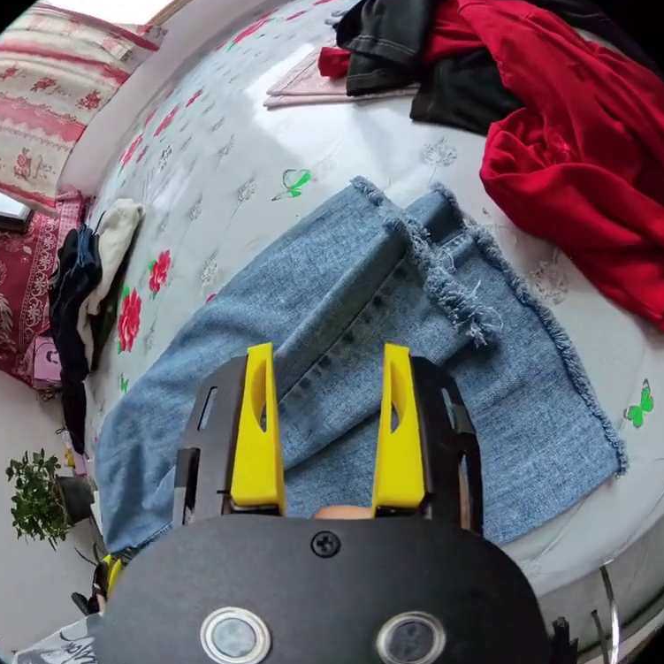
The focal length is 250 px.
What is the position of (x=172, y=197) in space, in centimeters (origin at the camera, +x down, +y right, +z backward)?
(-29.8, -33.5, -42.5)

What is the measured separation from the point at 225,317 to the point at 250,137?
32.6 cm

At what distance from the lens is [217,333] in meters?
0.25

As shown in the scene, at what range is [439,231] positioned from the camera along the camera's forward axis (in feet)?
0.60

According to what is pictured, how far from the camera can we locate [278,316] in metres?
0.22

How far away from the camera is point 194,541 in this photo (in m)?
0.04

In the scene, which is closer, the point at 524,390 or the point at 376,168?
the point at 524,390

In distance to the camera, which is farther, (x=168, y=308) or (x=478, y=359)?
(x=168, y=308)

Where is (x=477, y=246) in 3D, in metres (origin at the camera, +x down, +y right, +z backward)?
(-0.068, 0.114, -0.171)

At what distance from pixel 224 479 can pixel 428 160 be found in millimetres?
287

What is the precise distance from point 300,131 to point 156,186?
0.47 meters

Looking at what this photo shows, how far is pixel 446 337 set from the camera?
0.552ft

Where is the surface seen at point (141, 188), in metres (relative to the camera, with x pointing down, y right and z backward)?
(-0.461, -0.574, -0.558)

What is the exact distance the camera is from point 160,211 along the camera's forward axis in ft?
1.46

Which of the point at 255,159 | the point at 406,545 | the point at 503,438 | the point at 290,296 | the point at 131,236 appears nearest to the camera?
the point at 406,545

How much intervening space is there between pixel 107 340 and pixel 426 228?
31.15 inches

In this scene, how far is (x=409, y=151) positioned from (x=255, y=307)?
0.737 ft

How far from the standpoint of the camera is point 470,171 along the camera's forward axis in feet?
0.61

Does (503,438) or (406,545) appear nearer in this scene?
(406,545)

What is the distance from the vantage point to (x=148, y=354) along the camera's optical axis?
38.7cm

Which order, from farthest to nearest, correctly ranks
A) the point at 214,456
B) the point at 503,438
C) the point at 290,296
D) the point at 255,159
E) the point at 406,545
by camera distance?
the point at 255,159 → the point at 290,296 → the point at 503,438 → the point at 214,456 → the point at 406,545

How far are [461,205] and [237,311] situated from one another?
0.763 ft

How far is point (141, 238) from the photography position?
479mm
